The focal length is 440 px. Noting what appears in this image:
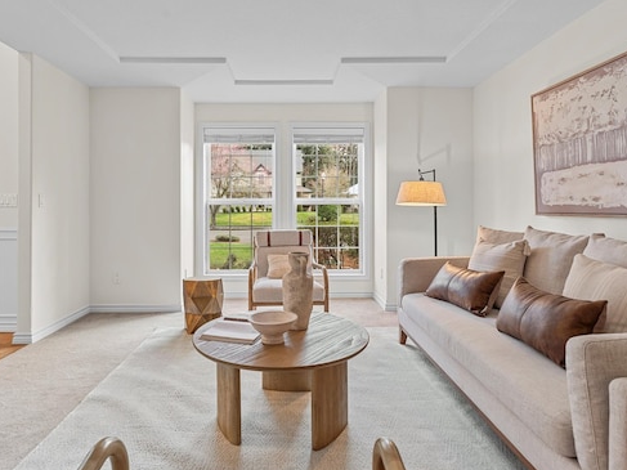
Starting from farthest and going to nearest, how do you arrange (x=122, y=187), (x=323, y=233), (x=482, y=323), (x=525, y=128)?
(x=323, y=233) > (x=122, y=187) > (x=525, y=128) > (x=482, y=323)

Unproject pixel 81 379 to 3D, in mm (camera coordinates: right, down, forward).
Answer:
(-1512, 939, 2819)

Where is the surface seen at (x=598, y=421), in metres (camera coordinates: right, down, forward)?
(0.82, 0.54, 1.35)

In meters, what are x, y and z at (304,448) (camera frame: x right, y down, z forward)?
(-0.04, 0.95, 2.01)

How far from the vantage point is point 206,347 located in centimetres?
212

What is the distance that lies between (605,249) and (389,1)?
196 cm

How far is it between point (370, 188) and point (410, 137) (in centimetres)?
91

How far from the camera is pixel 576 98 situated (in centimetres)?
305

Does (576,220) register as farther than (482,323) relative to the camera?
Yes

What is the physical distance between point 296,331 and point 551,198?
7.37 feet

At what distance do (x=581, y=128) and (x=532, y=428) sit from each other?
2.21 meters

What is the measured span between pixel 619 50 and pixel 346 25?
5.65 feet

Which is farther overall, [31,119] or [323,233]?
[323,233]

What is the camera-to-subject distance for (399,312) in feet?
11.7

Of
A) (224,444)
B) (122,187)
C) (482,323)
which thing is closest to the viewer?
(224,444)

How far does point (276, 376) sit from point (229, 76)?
3012 mm

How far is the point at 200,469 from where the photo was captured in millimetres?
1820

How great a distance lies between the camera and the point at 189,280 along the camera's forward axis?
387cm

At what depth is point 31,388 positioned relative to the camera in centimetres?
265

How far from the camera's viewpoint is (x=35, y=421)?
2235mm

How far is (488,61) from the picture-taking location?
3.99 meters

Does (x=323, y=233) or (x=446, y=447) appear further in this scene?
(x=323, y=233)

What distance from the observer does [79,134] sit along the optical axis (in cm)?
432
